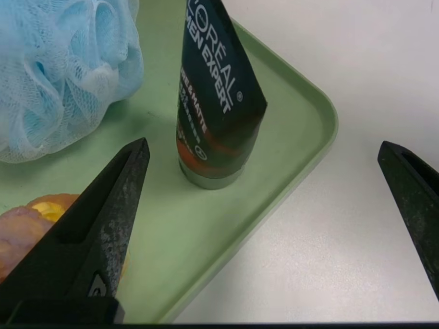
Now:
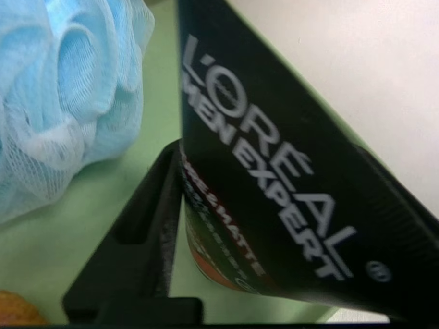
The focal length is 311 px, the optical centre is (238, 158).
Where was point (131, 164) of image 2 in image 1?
[135, 112]
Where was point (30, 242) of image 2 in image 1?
[71, 173]
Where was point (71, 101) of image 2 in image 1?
[104, 53]
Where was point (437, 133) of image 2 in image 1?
[359, 67]
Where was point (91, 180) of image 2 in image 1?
[107, 126]
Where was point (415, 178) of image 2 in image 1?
[344, 100]
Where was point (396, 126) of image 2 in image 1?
[328, 65]
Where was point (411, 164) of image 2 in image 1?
[341, 90]
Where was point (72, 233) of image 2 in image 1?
[100, 164]
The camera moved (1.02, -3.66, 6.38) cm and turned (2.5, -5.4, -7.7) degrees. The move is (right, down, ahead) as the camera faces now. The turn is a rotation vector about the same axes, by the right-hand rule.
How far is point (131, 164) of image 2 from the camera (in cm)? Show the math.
Match in image 1: (135, 112)
Lens distortion: small
Corrected for the turn = (135, 112) rotated by (-2.5, 5.4, 7.7) degrees = (173, 116)
Parallax in y = 116 − 164 = -48 px
Pixels from centre = 116 − 158 = -42 px
Depth = (focal length × move down − pixels from centre × move ahead) / parallax = (311 × (-3.66) − (-42) × 6.38) / (-48) = (-1138.26 − (-267.96)) / (-48) = -870.3 / (-48) = 18.1 cm
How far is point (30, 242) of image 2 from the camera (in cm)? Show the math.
Match in image 1: (71, 173)
Lens distortion: small
Corrected for the turn = (71, 173) rotated by (-2.5, 5.4, 7.7) degrees = (105, 166)
Parallax in y = 166 − 242 = -76 px
Pixels from centre = 166 − 158 = 8 px
Depth = (focal length × move down − pixels from centre × move ahead) / parallax = (311 × (-3.66) − 8 × 6.38) / (-76) = (-1138.26 − 51.04) / (-76) = -1189.3 / (-76) = 15.6 cm
